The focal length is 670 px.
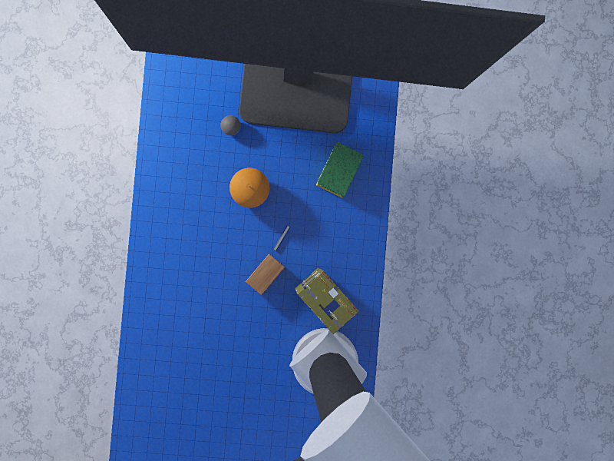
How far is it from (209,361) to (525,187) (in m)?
1.151

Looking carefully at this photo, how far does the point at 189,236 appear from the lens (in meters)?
1.345

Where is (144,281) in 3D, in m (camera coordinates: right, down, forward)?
(-0.324, 0.102, 1.339)

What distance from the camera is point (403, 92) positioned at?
78.81 inches

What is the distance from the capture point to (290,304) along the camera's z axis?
53.22 inches

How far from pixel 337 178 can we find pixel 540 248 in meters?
0.952

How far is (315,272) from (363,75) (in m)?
0.383

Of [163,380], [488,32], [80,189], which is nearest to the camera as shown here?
[488,32]

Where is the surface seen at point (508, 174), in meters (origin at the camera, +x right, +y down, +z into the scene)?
(0.603, -0.167, 2.011)

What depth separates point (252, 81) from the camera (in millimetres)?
1348

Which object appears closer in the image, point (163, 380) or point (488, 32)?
point (488, 32)

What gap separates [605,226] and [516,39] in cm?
127.2

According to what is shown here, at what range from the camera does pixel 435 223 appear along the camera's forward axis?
199.7 cm

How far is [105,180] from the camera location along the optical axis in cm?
195.5

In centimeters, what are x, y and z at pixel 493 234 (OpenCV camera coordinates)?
(55.8, 1.3, 200.5)

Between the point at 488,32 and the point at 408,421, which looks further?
the point at 408,421

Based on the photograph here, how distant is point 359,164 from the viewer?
1327 mm

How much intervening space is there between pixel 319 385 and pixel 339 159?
487 millimetres

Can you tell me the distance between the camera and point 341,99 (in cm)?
135.6

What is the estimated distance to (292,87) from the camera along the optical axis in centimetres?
135.2

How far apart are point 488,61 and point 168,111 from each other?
63.9 centimetres

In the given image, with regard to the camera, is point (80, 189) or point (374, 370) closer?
point (374, 370)

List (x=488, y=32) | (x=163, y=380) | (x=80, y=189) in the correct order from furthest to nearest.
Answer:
(x=80, y=189) → (x=163, y=380) → (x=488, y=32)
